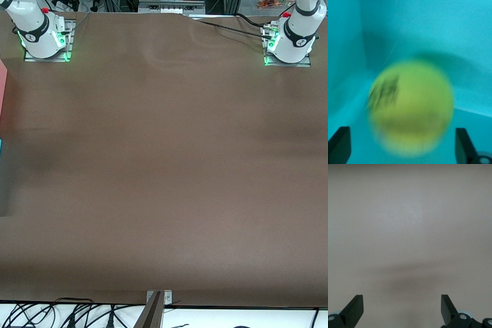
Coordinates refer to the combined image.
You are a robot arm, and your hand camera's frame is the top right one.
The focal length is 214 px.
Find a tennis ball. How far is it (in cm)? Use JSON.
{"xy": [412, 107], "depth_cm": 16.7}
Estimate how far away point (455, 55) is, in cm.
18.1
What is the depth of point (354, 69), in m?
0.197
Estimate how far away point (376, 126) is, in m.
0.171
